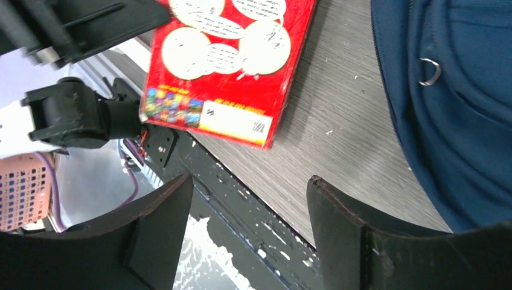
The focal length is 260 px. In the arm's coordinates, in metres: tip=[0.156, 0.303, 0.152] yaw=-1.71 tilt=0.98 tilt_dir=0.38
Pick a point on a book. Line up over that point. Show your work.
Book: pixel (224, 67)
Spot straight below the gripper: (334, 158)
Offset right in the picture ≈ -0.078 m
Offset up in the picture ≈ 0.087 m
Picture right, in the arm's axes = (cos(yaw), sin(yaw)) = (cos(-1.71), sin(-1.71)) = (-0.139, -0.990)
Picture up, in the arm's axes = (-sin(yaw), cos(yaw)) = (0.990, -0.139)
Move = offset right × picture right + offset up × picture up = -0.078 × (-0.139, -0.990) + 0.087 × (0.990, -0.139) = (0.097, 0.065) m
Target = tip + move = (0.156, 0.303) + (0.097, 0.065) = (0.253, 0.368) m
Distance to move = √(0.097² + 0.065²) = 0.117 m
Lined up to begin with (within 0.02 m)? 0.117 ≥ 0.02, so no
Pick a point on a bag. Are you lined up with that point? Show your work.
Bag: pixel (447, 109)
Spot straight below the gripper: (334, 158)
Offset right in the picture ≈ 0.091 m
Offset up in the picture ≈ 0.038 m
Picture right, in the arm's axes = (cos(yaw), sin(yaw)) = (cos(-1.71), sin(-1.71)) = (-0.139, -0.990)
Picture up, in the arm's axes = (-sin(yaw), cos(yaw)) = (0.990, -0.139)
Move = offset right × picture right + offset up × picture up = 0.091 × (-0.139, -0.990) + 0.038 × (0.990, -0.139) = (0.025, -0.095) m
Target = tip + move = (0.156, 0.303) + (0.025, -0.095) = (0.181, 0.208) m
Distance to move = √(0.025² + (-0.095)²) = 0.098 m
Lined up (within 0.02 m)? 0.098 ≥ 0.02, so no
